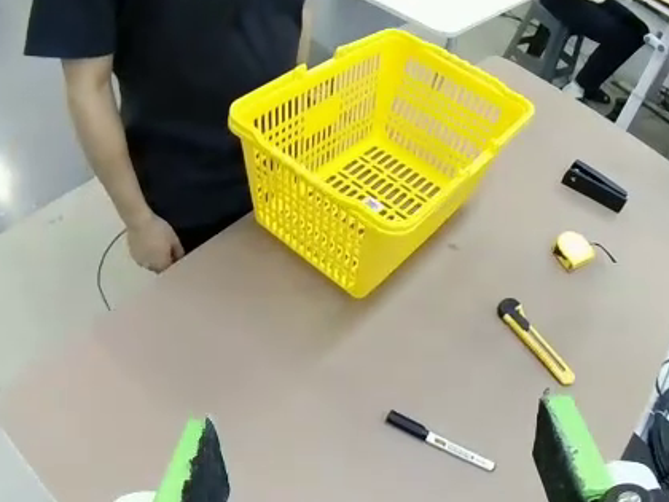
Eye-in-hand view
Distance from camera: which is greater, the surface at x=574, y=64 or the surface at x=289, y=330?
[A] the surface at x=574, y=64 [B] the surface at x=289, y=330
A
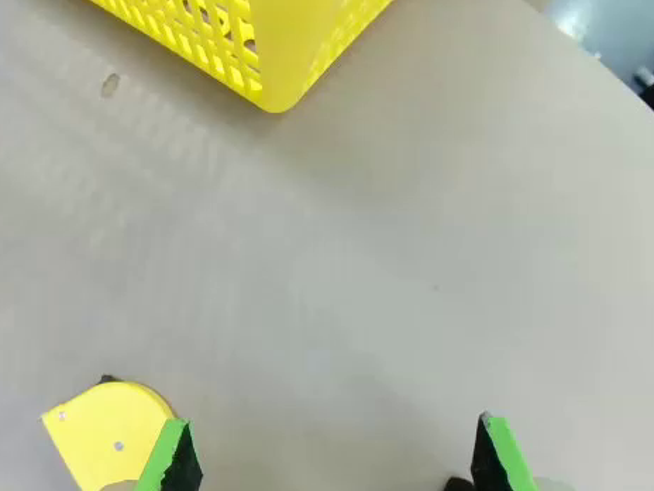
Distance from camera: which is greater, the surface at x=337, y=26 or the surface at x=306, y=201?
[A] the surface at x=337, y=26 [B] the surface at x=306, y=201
B
